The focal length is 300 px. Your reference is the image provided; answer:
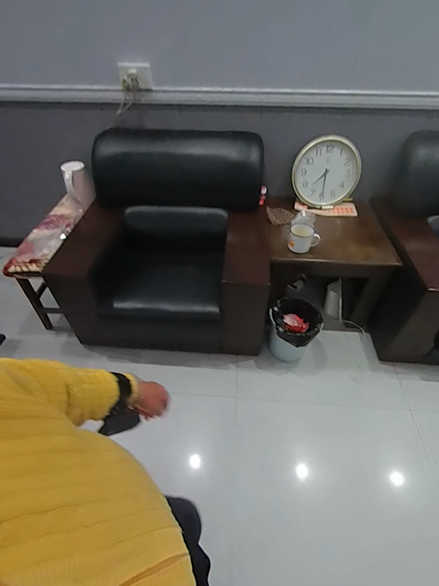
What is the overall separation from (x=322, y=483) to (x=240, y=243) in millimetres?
1164

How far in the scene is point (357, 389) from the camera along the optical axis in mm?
1410

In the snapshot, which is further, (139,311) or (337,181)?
(337,181)

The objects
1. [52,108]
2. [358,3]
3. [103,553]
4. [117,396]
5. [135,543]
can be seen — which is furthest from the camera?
[52,108]

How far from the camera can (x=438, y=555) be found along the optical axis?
105.1 centimetres

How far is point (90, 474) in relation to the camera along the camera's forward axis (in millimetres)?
231

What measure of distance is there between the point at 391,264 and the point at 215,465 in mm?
1173

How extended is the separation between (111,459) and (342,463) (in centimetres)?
124.8

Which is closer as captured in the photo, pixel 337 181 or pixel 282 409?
pixel 282 409

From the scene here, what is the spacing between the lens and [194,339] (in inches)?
58.07

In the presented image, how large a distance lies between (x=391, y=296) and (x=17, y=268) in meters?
1.761

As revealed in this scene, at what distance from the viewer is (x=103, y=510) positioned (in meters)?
0.220

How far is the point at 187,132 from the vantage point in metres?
1.487

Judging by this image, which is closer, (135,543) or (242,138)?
(135,543)

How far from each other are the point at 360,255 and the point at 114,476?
139.6 cm

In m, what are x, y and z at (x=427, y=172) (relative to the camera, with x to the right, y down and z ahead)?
(1.046, -0.604, 1.511)

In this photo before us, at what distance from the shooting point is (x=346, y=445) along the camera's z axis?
125.0 cm

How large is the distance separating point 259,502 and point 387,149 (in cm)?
175.2

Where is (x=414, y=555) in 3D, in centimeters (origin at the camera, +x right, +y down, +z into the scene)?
(69.0, 92.5, 106.0)

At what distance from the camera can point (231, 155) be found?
61.41 inches

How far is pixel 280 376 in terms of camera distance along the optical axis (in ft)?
4.831

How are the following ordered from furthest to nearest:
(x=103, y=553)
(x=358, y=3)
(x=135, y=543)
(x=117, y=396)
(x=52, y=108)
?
(x=52, y=108), (x=358, y=3), (x=117, y=396), (x=135, y=543), (x=103, y=553)

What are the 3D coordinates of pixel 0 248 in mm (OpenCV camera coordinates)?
(-1507, -307, 2062)
